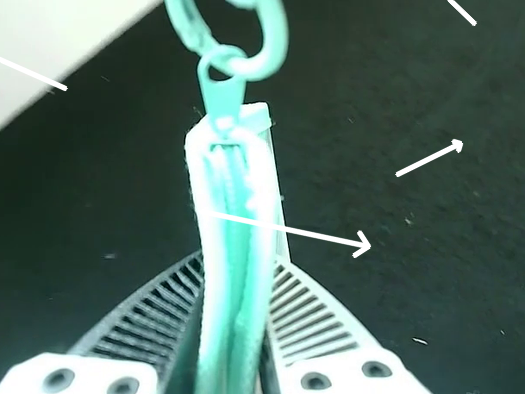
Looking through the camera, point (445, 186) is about 0.274 m away.
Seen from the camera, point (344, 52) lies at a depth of 0.330 m.
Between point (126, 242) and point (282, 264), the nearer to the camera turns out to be point (282, 264).
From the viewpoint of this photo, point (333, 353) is 0.085 m away.
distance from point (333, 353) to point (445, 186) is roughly 0.224 m
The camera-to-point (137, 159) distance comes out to 0.351 m.
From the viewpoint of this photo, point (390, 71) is 0.313 m away.
